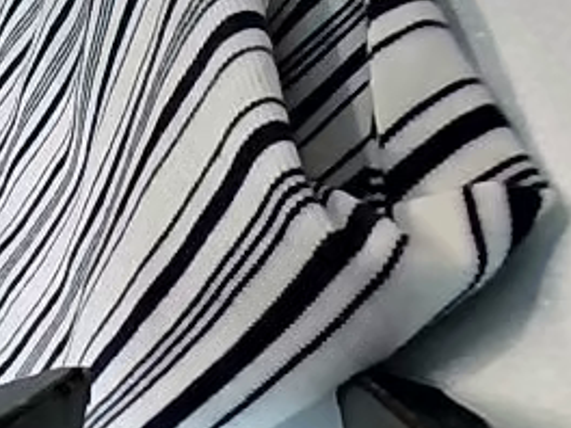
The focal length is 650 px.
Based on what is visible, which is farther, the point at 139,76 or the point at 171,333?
the point at 139,76

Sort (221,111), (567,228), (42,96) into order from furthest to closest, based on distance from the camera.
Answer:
(42,96), (221,111), (567,228)

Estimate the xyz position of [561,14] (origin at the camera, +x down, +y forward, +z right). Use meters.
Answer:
(-0.025, 0.095, 0.035)

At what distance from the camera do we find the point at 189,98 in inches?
4.82

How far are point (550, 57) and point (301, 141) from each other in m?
0.038

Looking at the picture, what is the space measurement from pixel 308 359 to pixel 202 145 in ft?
0.143

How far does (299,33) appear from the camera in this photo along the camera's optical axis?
0.407 feet

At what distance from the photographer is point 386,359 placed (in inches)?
3.57

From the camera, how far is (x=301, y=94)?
118mm

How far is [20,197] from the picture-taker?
7.74 inches

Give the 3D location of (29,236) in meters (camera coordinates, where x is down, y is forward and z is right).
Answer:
(0.006, 0.186, -0.073)

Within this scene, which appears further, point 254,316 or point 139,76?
point 139,76

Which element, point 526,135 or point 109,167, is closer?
point 526,135

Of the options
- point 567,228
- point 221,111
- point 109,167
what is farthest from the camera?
point 109,167

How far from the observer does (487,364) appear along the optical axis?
8.3cm

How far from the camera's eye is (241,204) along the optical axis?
0.332 ft

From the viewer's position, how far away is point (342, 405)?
8.9 centimetres

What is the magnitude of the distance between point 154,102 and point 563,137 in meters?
0.076

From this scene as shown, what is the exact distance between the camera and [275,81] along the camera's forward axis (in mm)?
109

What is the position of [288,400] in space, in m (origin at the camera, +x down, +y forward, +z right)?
(0.028, 0.095, 0.001)

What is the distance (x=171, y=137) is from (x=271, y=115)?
2.7 centimetres

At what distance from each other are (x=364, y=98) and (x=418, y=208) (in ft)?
0.087

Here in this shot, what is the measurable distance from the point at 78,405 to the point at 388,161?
2.14 inches
